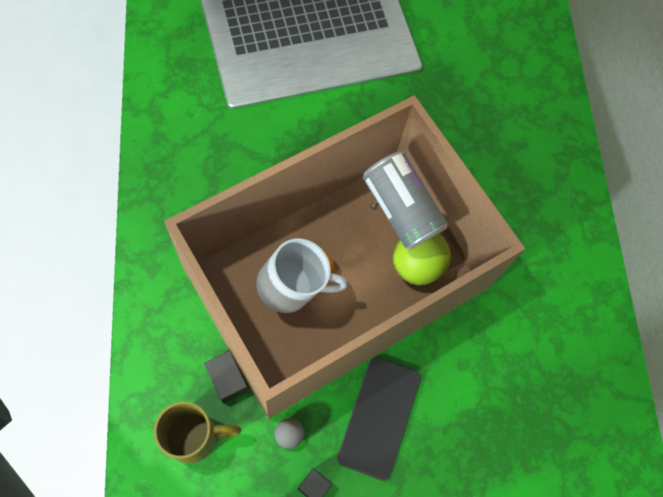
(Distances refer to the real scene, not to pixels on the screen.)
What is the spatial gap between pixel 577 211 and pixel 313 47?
50.5cm

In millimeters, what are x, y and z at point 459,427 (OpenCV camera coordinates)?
(179, 250, 1000)

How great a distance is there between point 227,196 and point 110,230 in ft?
2.96

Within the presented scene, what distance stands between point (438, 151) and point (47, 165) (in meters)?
1.17

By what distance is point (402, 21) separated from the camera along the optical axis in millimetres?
1220

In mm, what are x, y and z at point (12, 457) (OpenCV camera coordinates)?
(-684, 448, 1529)

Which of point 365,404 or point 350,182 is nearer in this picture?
point 365,404

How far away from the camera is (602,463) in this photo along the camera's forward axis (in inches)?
39.21

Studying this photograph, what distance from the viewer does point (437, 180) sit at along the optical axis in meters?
1.02

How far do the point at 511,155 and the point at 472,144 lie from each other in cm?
6.5

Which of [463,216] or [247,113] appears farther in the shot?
[247,113]

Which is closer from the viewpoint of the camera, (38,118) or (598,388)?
(598,388)

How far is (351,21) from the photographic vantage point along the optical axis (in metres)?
1.21

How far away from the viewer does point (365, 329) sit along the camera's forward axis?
3.402 ft

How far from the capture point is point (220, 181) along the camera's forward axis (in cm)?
110.6

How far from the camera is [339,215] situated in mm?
1096

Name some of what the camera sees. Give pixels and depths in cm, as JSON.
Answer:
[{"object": "laptop", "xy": [306, 45], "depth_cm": 118.9}, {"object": "ball", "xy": [288, 433], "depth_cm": 94.3}, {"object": "block", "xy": [314, 484], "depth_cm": 93.0}, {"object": "phone", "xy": [379, 418], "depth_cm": 98.9}]

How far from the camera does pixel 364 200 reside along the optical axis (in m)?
1.11
